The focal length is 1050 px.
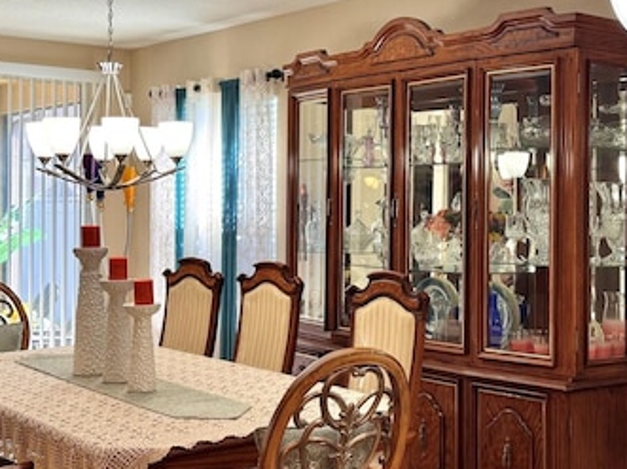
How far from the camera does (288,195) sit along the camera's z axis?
18.0 ft

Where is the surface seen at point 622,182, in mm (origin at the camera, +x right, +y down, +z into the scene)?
(1249, -210, 4168)

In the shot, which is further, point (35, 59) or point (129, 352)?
point (35, 59)

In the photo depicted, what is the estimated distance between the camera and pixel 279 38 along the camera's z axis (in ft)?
20.9

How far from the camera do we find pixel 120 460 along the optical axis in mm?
2904

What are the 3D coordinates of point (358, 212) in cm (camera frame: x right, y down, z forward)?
(22, -10, 503)

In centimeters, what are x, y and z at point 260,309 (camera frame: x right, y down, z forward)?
(-23, 33, 464)

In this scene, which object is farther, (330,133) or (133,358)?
(330,133)

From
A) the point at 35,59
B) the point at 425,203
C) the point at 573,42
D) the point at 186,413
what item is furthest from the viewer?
the point at 35,59

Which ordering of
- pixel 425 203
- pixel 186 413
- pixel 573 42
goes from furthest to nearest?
pixel 425 203 → pixel 573 42 → pixel 186 413

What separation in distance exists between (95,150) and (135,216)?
11.3 feet

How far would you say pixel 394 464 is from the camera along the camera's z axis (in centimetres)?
289

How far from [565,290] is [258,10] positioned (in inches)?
121

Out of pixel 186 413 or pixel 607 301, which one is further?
pixel 607 301

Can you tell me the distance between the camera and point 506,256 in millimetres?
4288

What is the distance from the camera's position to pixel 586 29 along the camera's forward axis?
3.95 meters

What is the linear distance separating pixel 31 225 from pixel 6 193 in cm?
28

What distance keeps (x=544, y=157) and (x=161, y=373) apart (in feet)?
5.62

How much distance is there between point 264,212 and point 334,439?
12.2ft

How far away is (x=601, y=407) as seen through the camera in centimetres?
406

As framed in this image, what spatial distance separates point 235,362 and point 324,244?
0.93 metres

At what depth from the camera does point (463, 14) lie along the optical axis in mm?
5057

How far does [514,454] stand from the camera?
13.6 feet
